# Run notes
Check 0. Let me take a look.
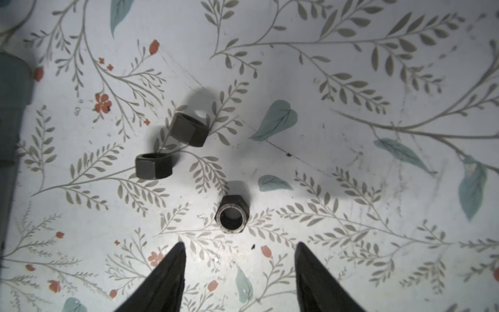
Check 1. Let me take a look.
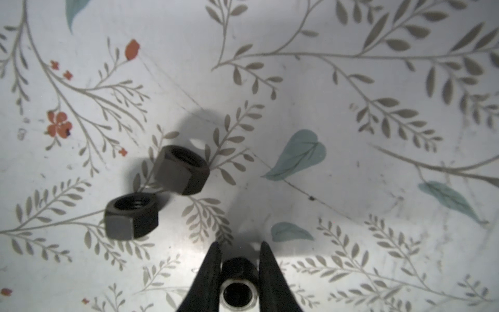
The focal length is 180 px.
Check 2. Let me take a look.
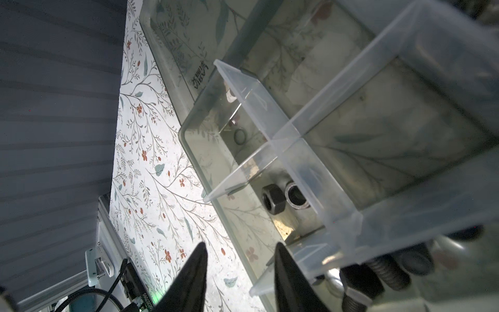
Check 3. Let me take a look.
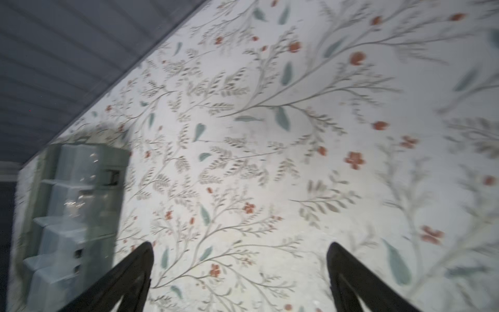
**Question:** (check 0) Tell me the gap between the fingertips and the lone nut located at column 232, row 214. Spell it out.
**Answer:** thirty-one millimetres

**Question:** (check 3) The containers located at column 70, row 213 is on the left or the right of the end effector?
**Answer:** left

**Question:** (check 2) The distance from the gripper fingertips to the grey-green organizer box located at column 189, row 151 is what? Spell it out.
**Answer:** ninety-two millimetres

